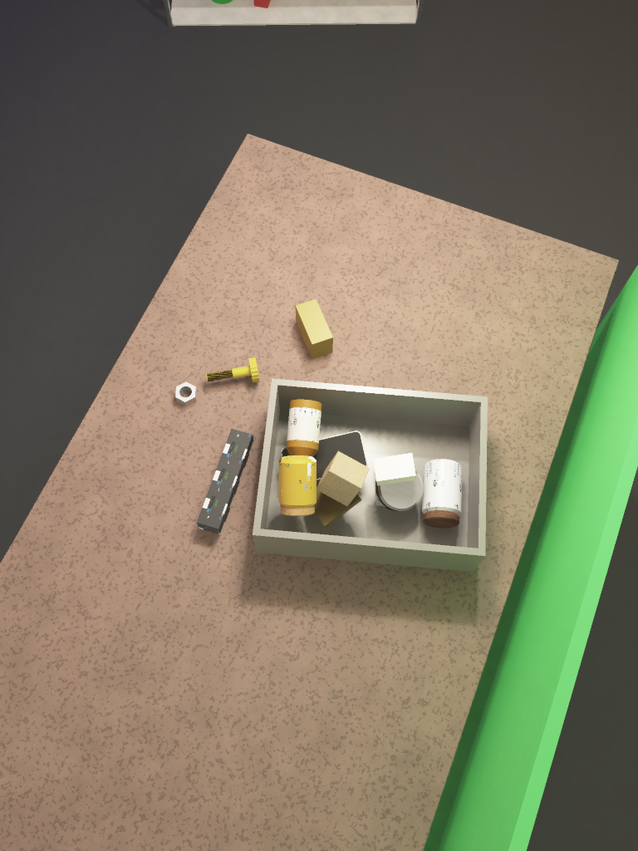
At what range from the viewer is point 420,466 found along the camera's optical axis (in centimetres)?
162.1

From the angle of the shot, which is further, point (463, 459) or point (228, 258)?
point (228, 258)

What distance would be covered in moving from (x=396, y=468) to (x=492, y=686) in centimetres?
46.0

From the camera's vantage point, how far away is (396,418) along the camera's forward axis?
5.407ft

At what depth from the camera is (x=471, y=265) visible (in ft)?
5.911

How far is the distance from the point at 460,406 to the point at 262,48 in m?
1.985

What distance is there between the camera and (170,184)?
2760mm

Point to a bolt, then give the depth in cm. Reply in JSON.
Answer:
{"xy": [237, 372], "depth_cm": 166.2}

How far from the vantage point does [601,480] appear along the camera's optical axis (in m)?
1.320

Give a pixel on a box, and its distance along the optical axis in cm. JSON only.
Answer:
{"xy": [225, 481], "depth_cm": 156.8}

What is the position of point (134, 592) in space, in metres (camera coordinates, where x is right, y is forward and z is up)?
(-0.335, 1.525, -0.304)

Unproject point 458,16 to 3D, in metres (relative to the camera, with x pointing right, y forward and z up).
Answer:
(0.506, 3.060, 1.489)

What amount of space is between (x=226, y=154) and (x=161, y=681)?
75.02 inches

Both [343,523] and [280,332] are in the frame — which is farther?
[280,332]

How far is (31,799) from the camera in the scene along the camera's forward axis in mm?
1392

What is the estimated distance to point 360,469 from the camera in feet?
4.821

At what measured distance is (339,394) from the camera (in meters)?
1.569

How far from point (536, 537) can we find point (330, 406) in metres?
0.524

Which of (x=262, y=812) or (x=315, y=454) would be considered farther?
(x=315, y=454)
